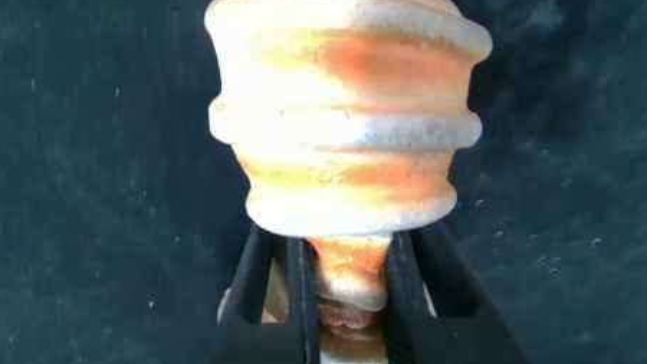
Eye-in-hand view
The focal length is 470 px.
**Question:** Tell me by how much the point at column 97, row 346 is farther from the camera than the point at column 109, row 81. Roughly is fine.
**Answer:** 4 centimeters

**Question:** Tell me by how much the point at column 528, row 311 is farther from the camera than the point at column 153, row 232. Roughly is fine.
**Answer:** 3 centimeters

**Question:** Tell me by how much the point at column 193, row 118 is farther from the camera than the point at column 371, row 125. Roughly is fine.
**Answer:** 4 centimeters

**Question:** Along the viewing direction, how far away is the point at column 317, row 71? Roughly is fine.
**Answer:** 7 centimeters

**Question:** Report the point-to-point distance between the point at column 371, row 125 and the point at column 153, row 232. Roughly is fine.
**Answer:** 8 centimeters

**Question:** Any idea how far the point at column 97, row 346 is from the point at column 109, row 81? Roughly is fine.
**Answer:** 9 centimeters

